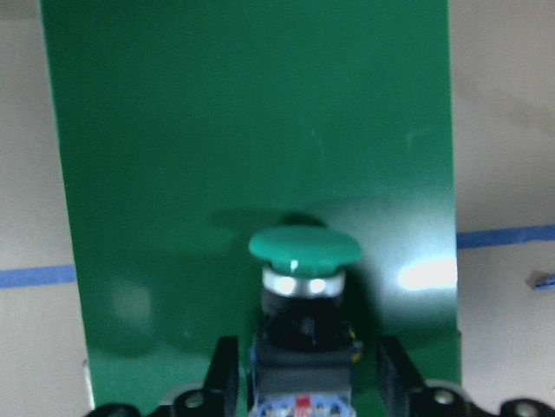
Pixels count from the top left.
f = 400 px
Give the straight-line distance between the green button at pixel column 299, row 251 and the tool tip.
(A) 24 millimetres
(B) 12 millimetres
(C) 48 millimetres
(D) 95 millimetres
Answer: C
